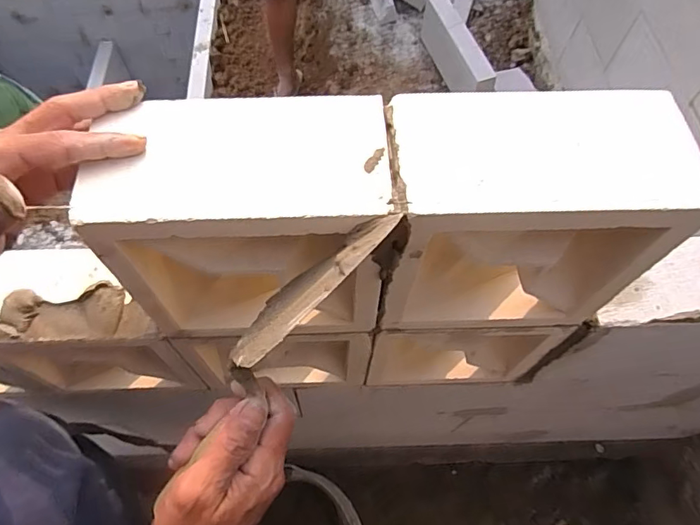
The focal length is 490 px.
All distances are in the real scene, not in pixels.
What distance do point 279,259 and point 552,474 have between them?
114.7 centimetres

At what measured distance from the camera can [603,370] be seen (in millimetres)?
635

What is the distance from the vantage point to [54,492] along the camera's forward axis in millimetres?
336

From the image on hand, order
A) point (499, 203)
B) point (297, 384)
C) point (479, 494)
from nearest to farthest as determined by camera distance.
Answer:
point (499, 203)
point (297, 384)
point (479, 494)

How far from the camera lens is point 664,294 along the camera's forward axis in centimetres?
49.6

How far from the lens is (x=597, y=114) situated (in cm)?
34.0

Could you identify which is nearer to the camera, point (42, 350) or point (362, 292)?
point (362, 292)

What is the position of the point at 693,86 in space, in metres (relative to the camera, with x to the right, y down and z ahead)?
(0.734, -0.375, 1.077)

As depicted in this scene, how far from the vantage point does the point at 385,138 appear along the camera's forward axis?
0.33 meters

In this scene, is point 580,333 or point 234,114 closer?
point 234,114

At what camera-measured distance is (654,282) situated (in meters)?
0.50

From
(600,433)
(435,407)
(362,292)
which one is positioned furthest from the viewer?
(600,433)

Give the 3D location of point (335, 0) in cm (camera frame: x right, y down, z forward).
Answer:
(-5.8, -103.1, 193.6)

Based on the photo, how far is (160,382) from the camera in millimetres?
610

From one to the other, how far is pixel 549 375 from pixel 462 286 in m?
0.30

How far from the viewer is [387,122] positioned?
335 millimetres

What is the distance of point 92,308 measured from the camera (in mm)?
468

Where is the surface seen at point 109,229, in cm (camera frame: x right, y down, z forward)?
(-14.9, -2.1, 29.9)

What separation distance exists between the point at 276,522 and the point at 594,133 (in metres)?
1.24

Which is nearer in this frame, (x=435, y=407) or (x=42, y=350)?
(x=42, y=350)

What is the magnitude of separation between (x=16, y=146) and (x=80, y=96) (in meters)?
0.05

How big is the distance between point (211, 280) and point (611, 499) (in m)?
1.19
